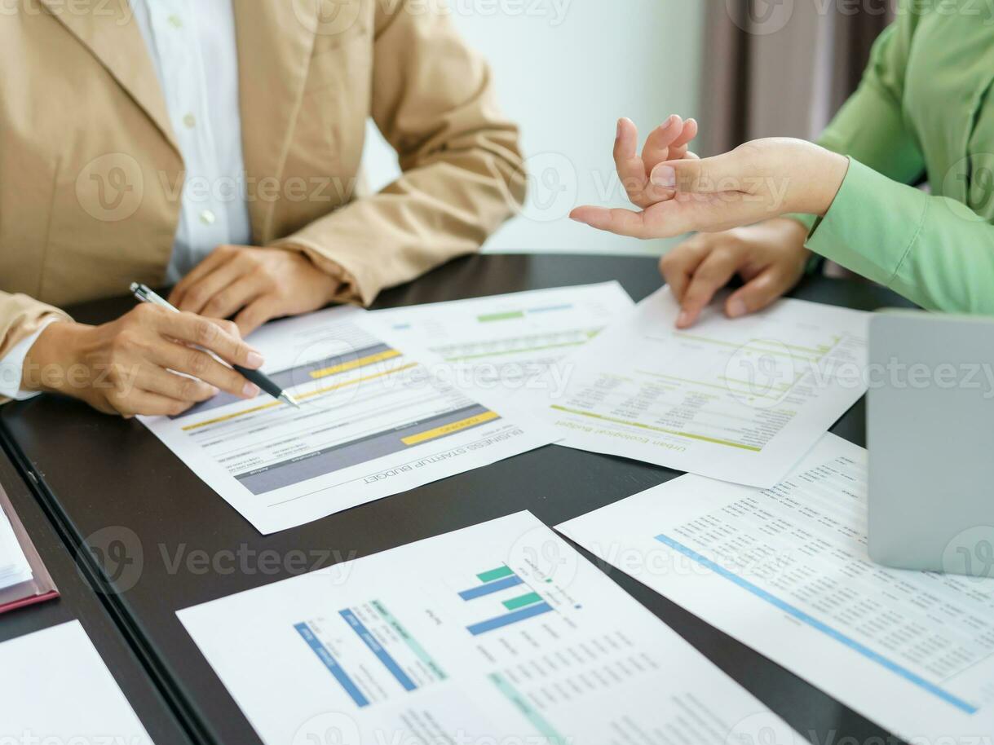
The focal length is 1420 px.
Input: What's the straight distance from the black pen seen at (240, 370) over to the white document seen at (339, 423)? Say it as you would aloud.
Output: eight centimetres
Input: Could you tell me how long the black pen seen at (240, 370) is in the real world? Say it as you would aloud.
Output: thirteen centimetres
